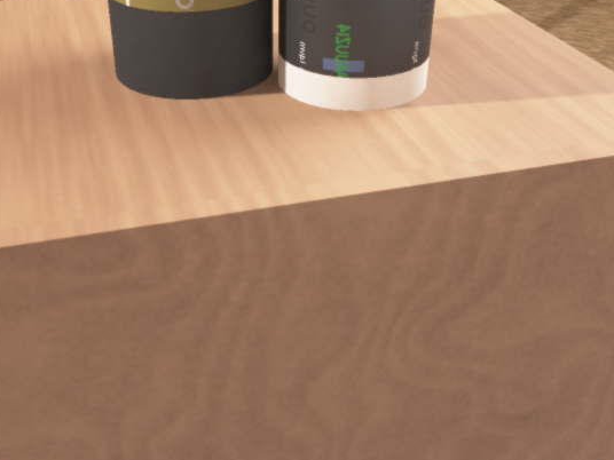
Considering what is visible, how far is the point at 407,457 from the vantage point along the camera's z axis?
38.3 centimetres

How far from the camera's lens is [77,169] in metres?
0.305

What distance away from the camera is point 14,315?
276 mm

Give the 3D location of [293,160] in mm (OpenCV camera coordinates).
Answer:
(-5, -27, 315)

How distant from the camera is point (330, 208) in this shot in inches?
11.56

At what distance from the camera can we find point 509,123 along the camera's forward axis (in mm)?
346

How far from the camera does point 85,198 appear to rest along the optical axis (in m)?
0.288

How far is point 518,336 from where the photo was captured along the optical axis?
1.187 feet

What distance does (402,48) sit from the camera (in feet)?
1.128

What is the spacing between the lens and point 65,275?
27.4 centimetres
